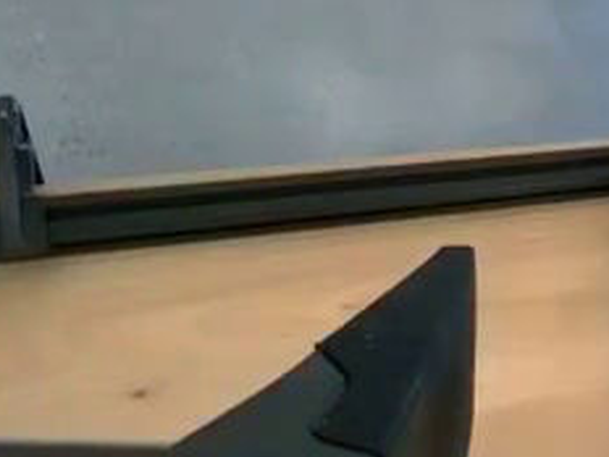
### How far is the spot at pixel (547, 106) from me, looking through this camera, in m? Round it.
1.58

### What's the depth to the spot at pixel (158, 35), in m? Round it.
1.58

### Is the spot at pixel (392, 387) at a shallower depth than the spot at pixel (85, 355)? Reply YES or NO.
YES

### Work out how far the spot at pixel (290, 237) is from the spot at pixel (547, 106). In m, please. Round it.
1.28

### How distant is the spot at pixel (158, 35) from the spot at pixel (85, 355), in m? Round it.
1.28

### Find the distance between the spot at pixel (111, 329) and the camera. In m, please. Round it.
0.38

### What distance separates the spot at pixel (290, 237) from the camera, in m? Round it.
0.41

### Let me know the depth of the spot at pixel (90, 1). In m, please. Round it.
1.61

